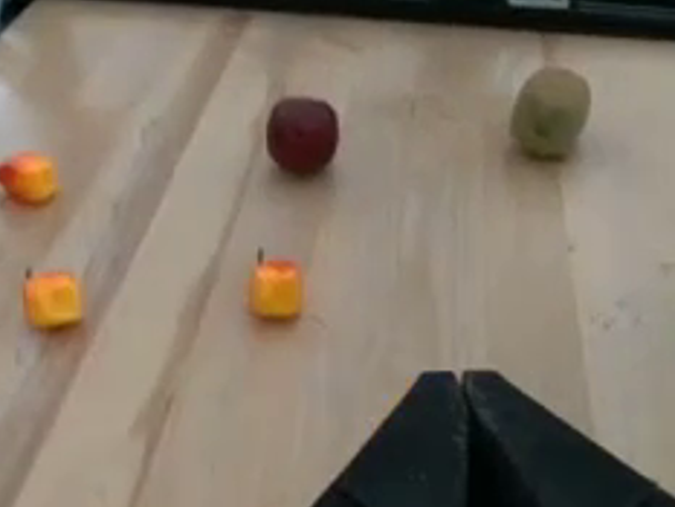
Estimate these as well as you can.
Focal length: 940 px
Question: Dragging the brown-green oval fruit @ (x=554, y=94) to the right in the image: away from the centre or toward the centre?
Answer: away from the centre

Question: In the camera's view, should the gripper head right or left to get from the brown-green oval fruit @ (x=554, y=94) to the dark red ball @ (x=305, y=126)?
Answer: left

